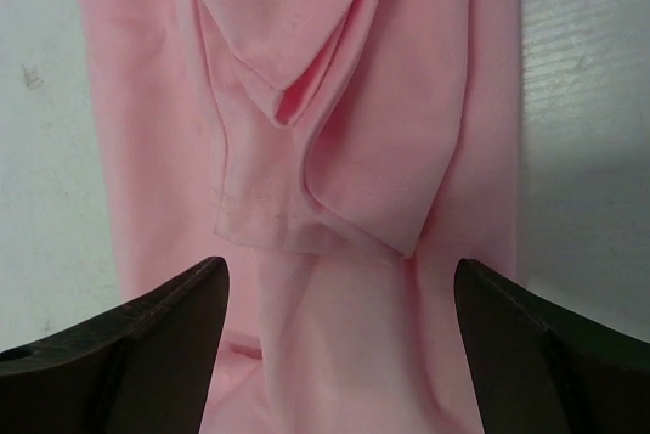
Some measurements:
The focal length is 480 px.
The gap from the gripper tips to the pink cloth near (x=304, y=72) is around 6.6 cm.
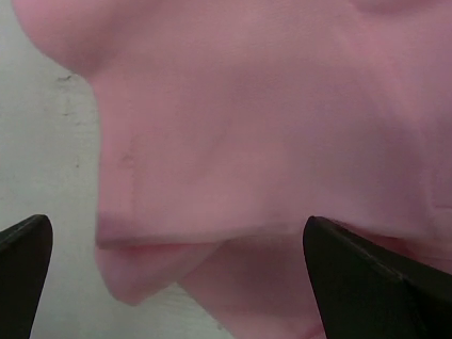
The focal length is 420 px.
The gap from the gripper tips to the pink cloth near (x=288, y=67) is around 6.6 cm.
